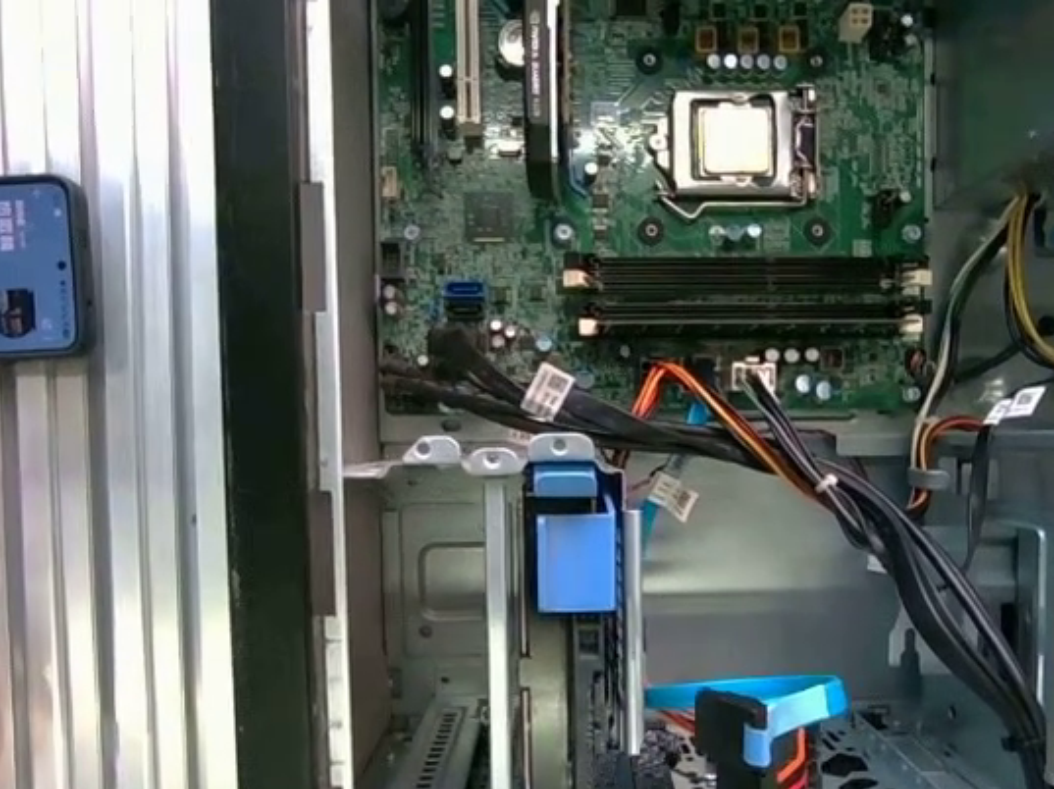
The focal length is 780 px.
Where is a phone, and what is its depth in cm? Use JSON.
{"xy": [22, 267], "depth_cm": 33.8}
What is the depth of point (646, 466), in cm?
31.2
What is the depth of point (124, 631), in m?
0.360
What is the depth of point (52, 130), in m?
0.346
